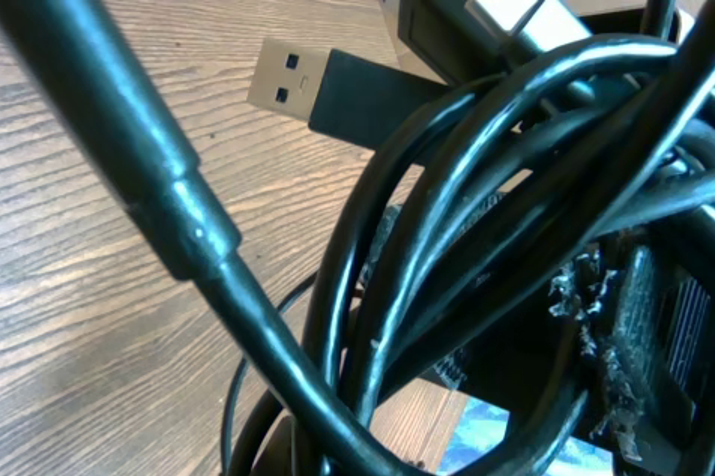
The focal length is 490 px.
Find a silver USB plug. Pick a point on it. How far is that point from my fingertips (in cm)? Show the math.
Where the fingertips would meet: at (327, 443), depth ≈ 9.5 cm
Silver USB plug: at (289, 72), depth ≈ 8.7 cm
Forward = object depth − fingertip depth = 8.7 − 9.5 = -0.8 cm
Right of the fingertips ≈ -0.7 cm
Down from the fingertips ≈ -6.9 cm
Distance = √(forward² + right² + down²) = √((-0.8)² + (-0.7)² + (-6.9)²) = 7.0 cm
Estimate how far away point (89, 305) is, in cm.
31.0
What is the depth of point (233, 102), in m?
0.46
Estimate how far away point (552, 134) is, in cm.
8.1
